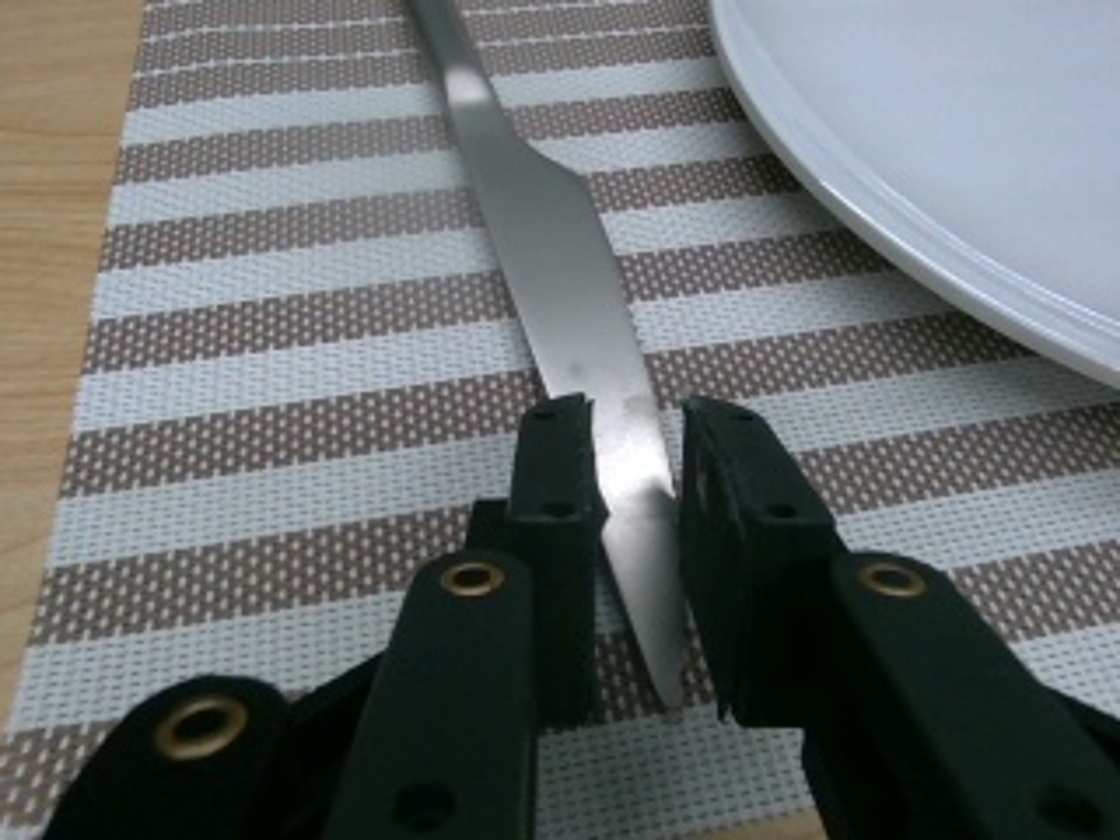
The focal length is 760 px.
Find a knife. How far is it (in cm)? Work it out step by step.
Pixel: (561, 281)
Opposite edges: (532, 357), (630, 320)
Size in the image = √((630 - 532)² + (357 - 320)²) = 105 px
True size ≈ 1.8 cm
Distance = focal length × true size / size in the image = 760 × 1.8 / 105 = 13.0 cm
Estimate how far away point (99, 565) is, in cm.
10.7
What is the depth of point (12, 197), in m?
0.144
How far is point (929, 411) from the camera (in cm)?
12.4
